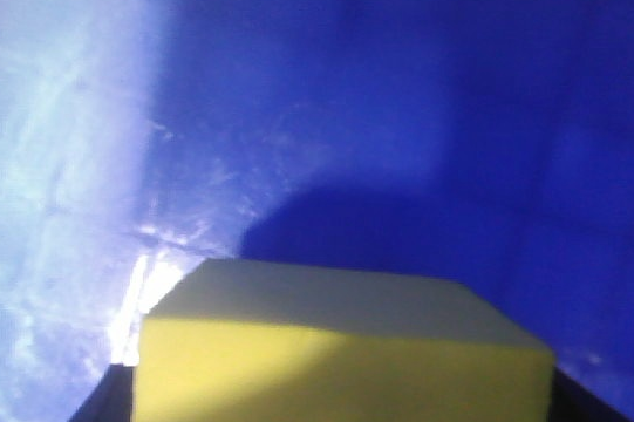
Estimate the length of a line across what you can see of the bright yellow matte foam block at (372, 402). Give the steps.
Physical size ≈ 5.7 cm
Endpoints: (134, 402), (549, 402)
Apparent size = 549 − 134 = 415 px
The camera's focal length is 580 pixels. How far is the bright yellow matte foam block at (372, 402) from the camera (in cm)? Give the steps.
Depth = focal length × physical size / apparent size = 580 × 5.7 / 415 = 8.0 cm
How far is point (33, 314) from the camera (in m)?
0.15
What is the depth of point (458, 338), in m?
0.08
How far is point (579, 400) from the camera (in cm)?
9.0
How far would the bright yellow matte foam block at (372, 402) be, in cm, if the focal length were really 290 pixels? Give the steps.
Depth = focal length × physical size / apparent size = 290 × 5.7 / 415 = 4.0 cm
